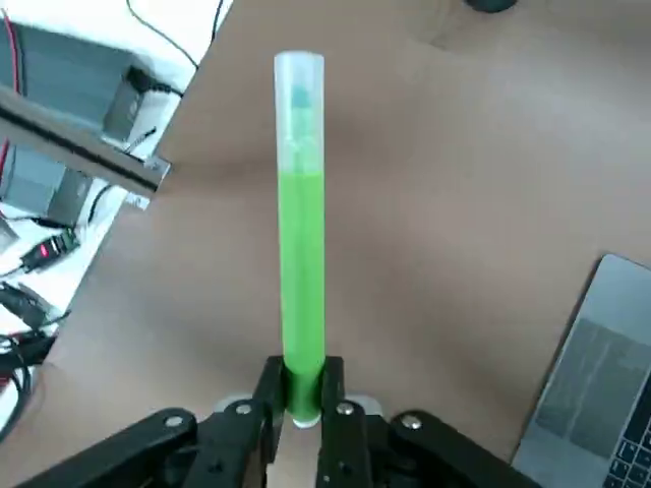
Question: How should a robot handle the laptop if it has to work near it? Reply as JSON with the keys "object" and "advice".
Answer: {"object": "laptop", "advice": "Avoid bumping it or pressing on its keys, and do not drop anything onto it."}

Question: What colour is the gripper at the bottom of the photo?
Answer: Black

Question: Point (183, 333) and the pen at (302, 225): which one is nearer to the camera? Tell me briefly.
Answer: The pen at (302, 225), I think.

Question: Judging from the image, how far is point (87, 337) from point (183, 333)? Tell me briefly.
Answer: They're about 14.6 cm apart.

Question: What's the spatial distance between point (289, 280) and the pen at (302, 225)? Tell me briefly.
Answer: Approximately 2.0 cm.

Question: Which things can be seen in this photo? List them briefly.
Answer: Green marker, black gripper, part of a laptop, grey boxes, cables, brown surface

